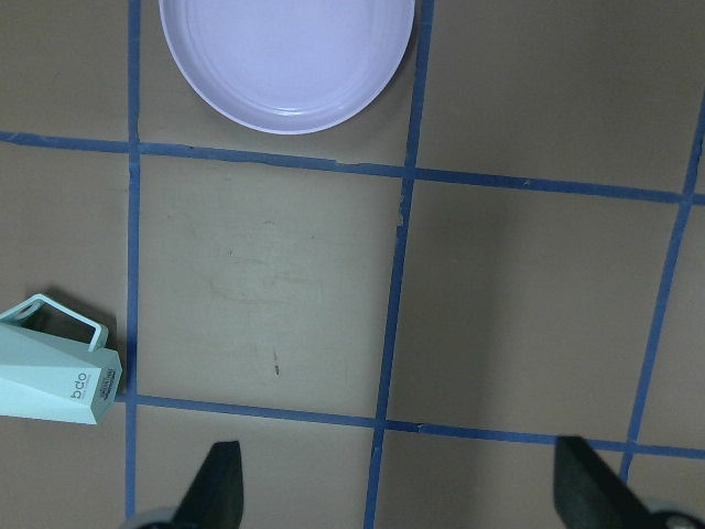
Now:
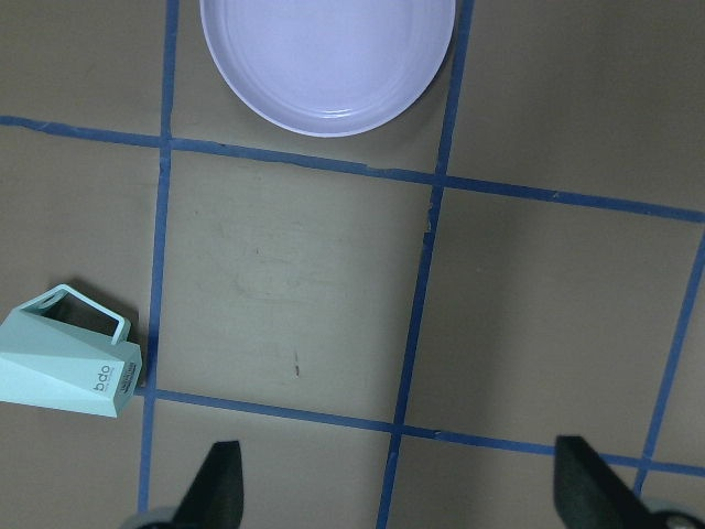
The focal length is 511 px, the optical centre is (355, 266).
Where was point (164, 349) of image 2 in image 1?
[144, 355]
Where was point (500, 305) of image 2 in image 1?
[477, 296]
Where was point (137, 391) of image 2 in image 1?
[118, 398]
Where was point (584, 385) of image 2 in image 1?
[565, 372]
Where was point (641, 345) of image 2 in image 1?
[620, 329]
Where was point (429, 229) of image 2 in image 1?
[401, 223]
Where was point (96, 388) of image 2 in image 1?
[73, 396]
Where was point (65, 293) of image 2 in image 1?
[42, 303]
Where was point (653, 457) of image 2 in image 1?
[638, 441]
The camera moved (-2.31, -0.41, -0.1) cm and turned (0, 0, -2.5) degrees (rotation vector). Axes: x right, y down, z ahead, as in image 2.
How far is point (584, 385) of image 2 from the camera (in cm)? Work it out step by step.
In image 1: (565, 372)
Lens distortion: small
Without the rotation = (565, 372) rotated by (0, 0, 2.5) degrees = (560, 381)
Parallax in x = 560 − 584 = -24 px
Pixels from centre = 560 − 355 = 205 px
Depth = (focal length × move right − pixels from centre × move ahead) ÷ parallax = (511 × (-2.31) − 205 × (-0.1)) ÷ (-24) = (-1180.41 − (-20.5)) ÷ (-24) = -1159.91 ÷ (-24) = 48.3 cm
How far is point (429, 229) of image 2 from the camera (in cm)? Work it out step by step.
In image 1: (401, 223)
Lens distortion: small
Without the rotation = (401, 223) rotated by (0, 0, 2.5) degrees = (403, 225)
Parallax in x = 403 − 429 = -26 px
Pixels from centre = 403 − 355 = 48 px
Depth = (focal length × move right − pixels from centre × move ahead) ÷ parallax = (511 × (-2.31) − 48 × (-0.1)) ÷ (-26) = (-1180.41 − (-4.8)) ÷ (-26) = -1175.61 ÷ (-26) = 45.2 cm
